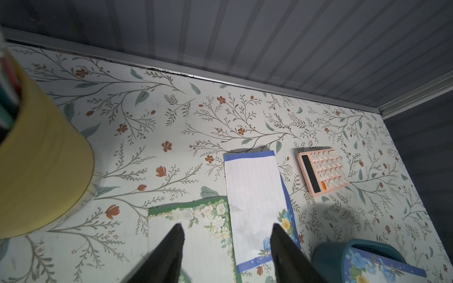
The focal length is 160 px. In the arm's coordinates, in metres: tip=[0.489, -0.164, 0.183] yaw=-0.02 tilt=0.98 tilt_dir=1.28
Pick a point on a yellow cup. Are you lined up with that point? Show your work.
Yellow cup: pixel (46, 152)
Going straight down, the gripper lands at: (185, 227)
Offset right in the image ≈ -0.115 m
Offset up in the image ≈ 0.043 m
Image right, in the arm's axes = (cos(yaw), sin(yaw)) = (cos(-0.02), sin(-0.02)) = (1.000, -0.020)
Image up, in the arm's axes = (-sin(yaw), cos(yaw)) = (0.020, 1.000)
Move = offset right · image right + offset up · image up = -0.115 · (1.000, -0.020) + 0.043 · (0.020, 1.000) = (-0.114, 0.045) m
New position = tip + move = (0.489, -0.164) + (-0.114, 0.045) = (0.375, -0.119) m
Distance to move = √((-0.114)² + 0.045²) = 0.123 m
Lined up (within 0.02 m)? 0.123 ≥ 0.02, so no
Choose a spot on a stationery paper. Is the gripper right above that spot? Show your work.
Stationery paper: pixel (258, 197)
Going straight down, the gripper lands at: (185, 227)
Offset right in the image ≈ 0.119 m
Offset up in the image ≈ 0.044 m
Image right, in the arm's axes = (cos(yaw), sin(yaw)) = (cos(-0.02), sin(-0.02)) = (1.000, -0.020)
Image up, in the arm's axes = (-sin(yaw), cos(yaw)) = (0.020, 1.000)
Move = offset right · image right + offset up · image up = 0.119 · (1.000, -0.020) + 0.044 · (0.020, 1.000) = (0.120, 0.042) m
New position = tip + move = (0.489, -0.164) + (0.120, 0.042) = (0.609, -0.122) m
Distance to move = √(0.120² + 0.042²) = 0.127 m
Lined up (within 0.02 m)? 0.127 ≥ 0.02, so no
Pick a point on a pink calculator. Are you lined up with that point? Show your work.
Pink calculator: pixel (321, 163)
Going straight down, the gripper lands at: (185, 227)
Offset right in the image ≈ 0.284 m
Offset up in the image ≈ 0.119 m
Image right, in the arm's axes = (cos(yaw), sin(yaw)) = (cos(-0.02), sin(-0.02)) = (1.000, -0.020)
Image up, in the arm's axes = (-sin(yaw), cos(yaw)) = (0.020, 1.000)
Move = offset right · image right + offset up · image up = 0.284 · (1.000, -0.020) + 0.119 · (0.020, 1.000) = (0.286, 0.113) m
New position = tip + move = (0.489, -0.164) + (0.286, 0.113) = (0.775, -0.051) m
Distance to move = √(0.286² + 0.113²) = 0.308 m
Lined up (within 0.02 m)? 0.308 ≥ 0.02, so no
